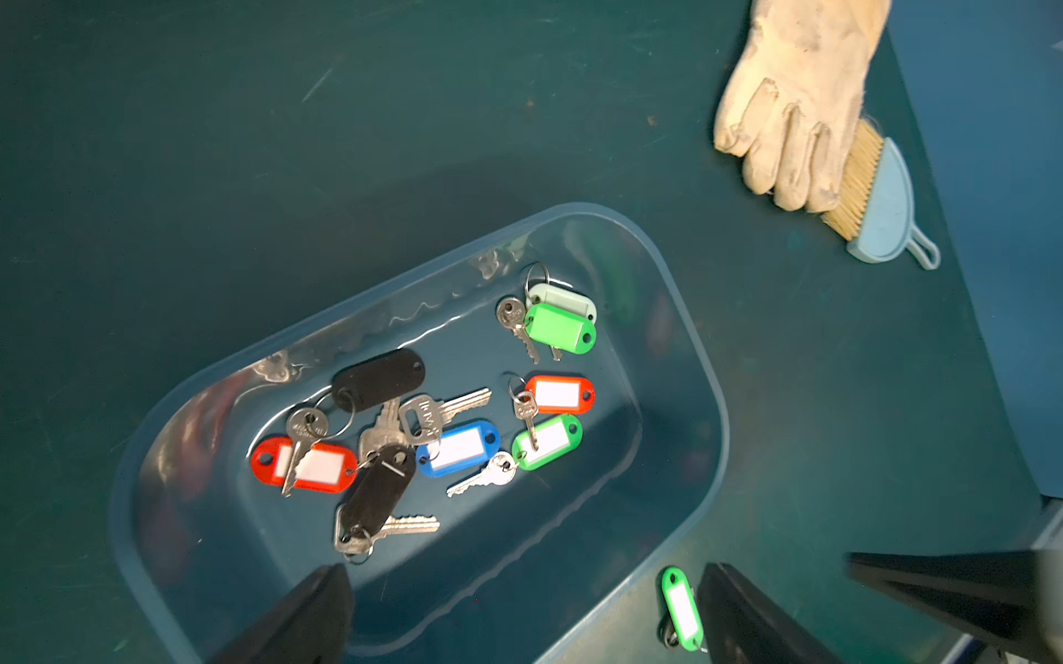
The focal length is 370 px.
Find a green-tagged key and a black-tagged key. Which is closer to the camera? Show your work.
Green-tagged key: pixel (555, 328), depth ≈ 22.9 cm
Black-tagged key: pixel (385, 377), depth ≈ 20.1 cm
Comparison: 20.1 < 22.9
Answer: black-tagged key
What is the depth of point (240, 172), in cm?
18.9
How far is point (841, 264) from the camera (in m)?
0.332
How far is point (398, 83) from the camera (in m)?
0.216
